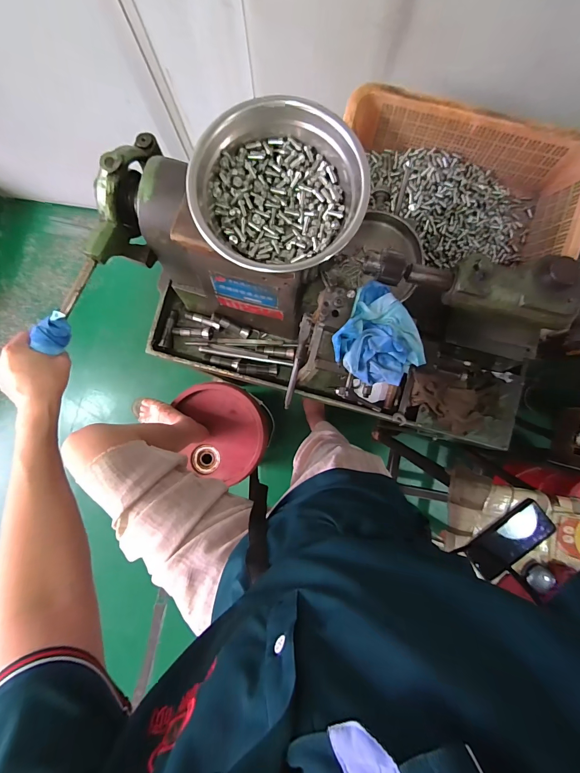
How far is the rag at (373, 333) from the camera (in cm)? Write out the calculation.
Edge pixels: (359, 288), (422, 365)
Actual size: about 12.5 cm
Apparent size = sqrt((422 - 359)^2 + (365 - 288)^2) = 99 px
Focal length: about 330 px
Distance from the camera = focal length * actual size / apparent size = 330 * 12.5 / 99 = 41.7 cm
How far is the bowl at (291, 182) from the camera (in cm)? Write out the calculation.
Edge pixels: (185, 184), (370, 184)
Actual size: about 18.8 cm
Apparent size = 370 - 185 = 185 px
Distance from the camera = focal length * actual size / apparent size = 330 * 18.8 / 185 = 33.5 cm
